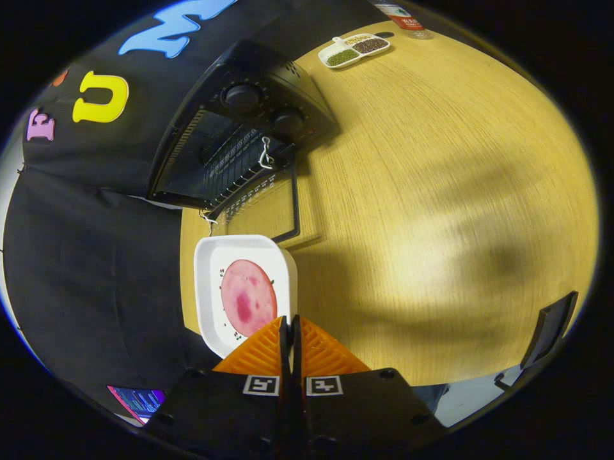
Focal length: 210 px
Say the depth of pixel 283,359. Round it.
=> 3 inches
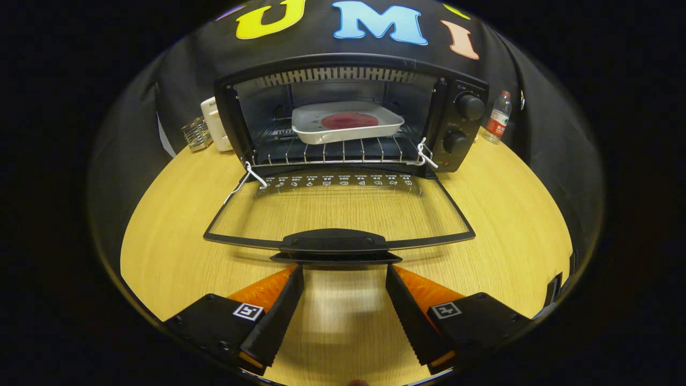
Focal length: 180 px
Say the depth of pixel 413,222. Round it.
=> 8 inches
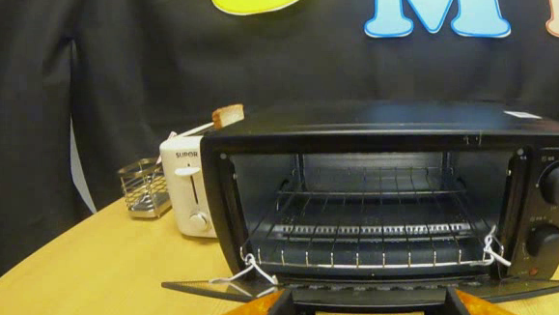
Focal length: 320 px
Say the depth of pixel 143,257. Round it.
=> 17 inches
